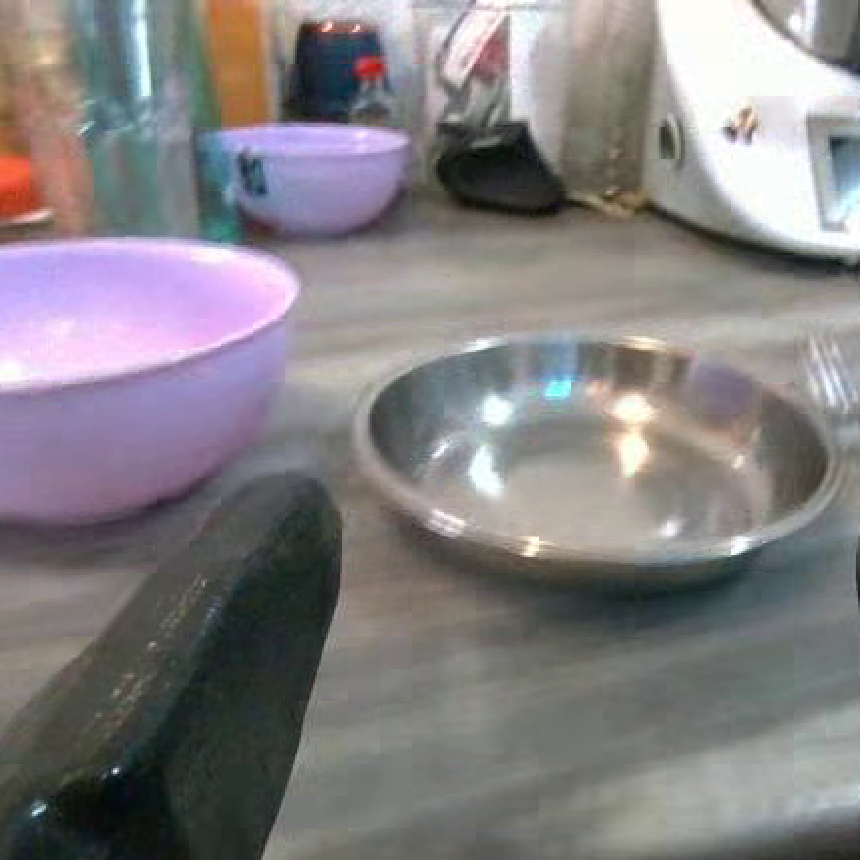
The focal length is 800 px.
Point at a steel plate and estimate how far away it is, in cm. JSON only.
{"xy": [596, 454], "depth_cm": 29.8}
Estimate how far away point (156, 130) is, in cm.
39.8
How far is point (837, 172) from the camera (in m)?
0.55
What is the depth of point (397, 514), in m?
0.26
